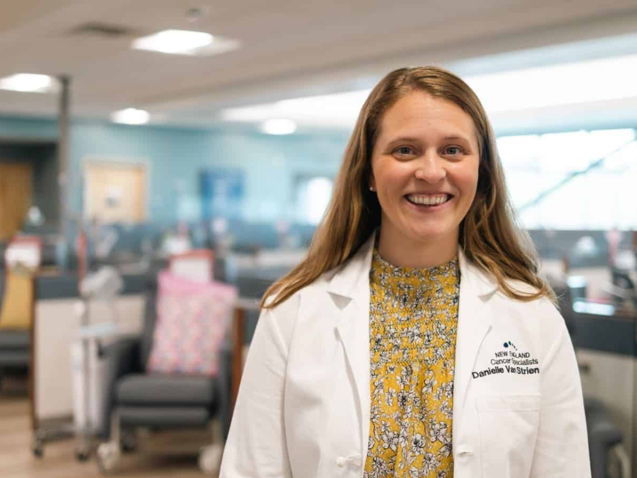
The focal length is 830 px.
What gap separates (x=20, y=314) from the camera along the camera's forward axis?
20.9ft

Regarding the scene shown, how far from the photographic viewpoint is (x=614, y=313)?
9.79ft

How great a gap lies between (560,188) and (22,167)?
881 centimetres

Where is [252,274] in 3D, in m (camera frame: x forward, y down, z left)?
(4.95, 0.21, 0.39)

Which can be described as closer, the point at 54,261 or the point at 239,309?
the point at 239,309

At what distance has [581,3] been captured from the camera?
5614mm

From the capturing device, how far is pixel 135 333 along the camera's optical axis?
16.5 feet

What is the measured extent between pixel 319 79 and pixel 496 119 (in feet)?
12.4

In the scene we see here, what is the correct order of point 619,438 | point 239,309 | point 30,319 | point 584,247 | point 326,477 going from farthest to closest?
point 584,247 → point 30,319 → point 239,309 → point 619,438 → point 326,477

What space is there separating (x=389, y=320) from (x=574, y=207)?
1060cm

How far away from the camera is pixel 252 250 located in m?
8.92

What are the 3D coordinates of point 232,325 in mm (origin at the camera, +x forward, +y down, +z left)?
(4454, 464, 459)

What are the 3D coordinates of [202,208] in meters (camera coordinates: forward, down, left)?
(14.01, -0.51, 1.94)

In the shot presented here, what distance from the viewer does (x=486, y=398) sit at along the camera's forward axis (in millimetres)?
1282

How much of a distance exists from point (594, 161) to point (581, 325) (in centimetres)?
767

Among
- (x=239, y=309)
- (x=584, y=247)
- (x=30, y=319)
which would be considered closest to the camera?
(x=239, y=309)

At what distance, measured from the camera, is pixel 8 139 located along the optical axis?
13.1 meters

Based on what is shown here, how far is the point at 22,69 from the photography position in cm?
850

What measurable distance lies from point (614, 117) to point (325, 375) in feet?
33.1

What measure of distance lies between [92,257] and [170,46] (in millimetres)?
1981

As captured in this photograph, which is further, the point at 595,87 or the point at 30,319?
the point at 595,87

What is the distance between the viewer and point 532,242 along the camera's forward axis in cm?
154
